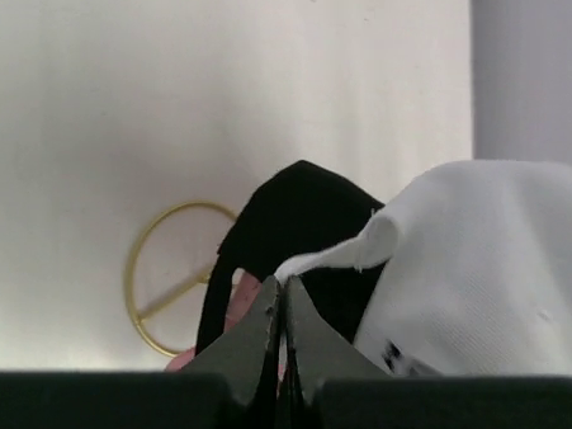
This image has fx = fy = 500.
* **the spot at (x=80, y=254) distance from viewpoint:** 37 centimeters
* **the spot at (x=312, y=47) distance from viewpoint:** 55 centimeters
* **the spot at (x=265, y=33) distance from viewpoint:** 50 centimeters
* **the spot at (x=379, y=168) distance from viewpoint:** 64 centimeters
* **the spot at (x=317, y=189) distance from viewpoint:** 28 centimeters
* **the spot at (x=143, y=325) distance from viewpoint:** 41 centimeters
